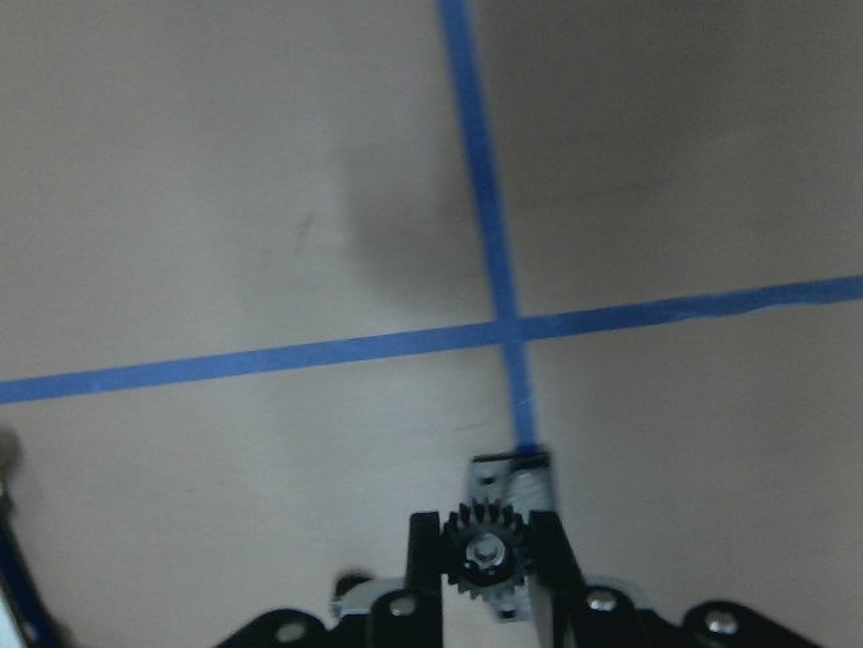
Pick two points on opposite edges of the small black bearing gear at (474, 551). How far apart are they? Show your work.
True size ~ 1.8 cm
Endpoints: (446, 554), (526, 547)
Size in pixels = sqrt((526 - 446)**2 + (554 - 547)**2) = 80 px
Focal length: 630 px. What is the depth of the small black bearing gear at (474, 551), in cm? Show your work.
Distance = focal length * true size / size in pixels = 630 * 1.8 / 80 = 14.2 cm
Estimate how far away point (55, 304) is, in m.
0.245
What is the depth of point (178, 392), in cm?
25.8
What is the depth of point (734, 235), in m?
0.237
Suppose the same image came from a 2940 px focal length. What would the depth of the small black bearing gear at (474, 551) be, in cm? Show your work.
Distance = focal length * true size / size in pixels = 2940 * 1.8 / 80 = 66.2 cm
